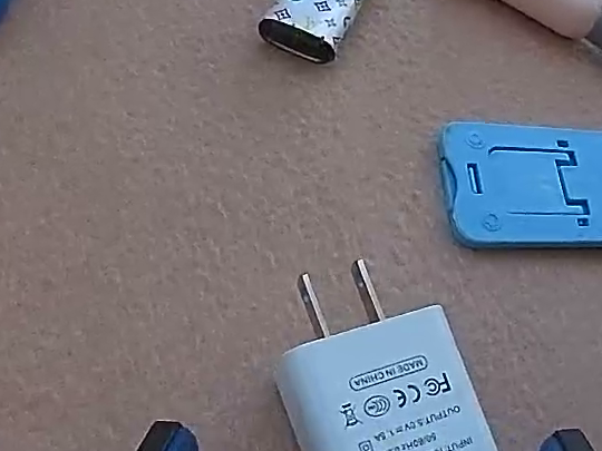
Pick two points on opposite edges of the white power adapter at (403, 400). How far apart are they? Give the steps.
Actual size ≈ 3.6 cm
Edge pixels: (298, 441), (468, 376)
Size in pixels = √((468 - 298)² + (441 - 376)²) = 182 px
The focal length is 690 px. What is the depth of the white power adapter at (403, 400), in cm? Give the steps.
Depth = focal length × actual size / size in pixels = 690 × 3.6 / 182 = 13.6 cm
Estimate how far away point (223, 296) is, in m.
0.153
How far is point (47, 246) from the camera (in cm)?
14.6
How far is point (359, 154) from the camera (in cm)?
17.8
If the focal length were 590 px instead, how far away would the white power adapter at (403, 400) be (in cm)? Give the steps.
Depth = focal length × actual size / size in pixels = 590 × 3.6 / 182 = 11.7 cm
